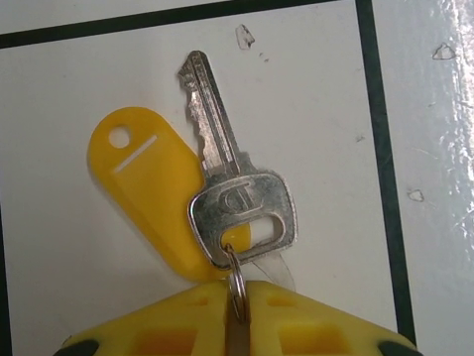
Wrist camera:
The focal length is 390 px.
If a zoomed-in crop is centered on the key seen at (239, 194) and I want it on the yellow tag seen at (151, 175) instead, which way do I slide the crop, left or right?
Left.
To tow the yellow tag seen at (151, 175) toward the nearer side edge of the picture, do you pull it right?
No.
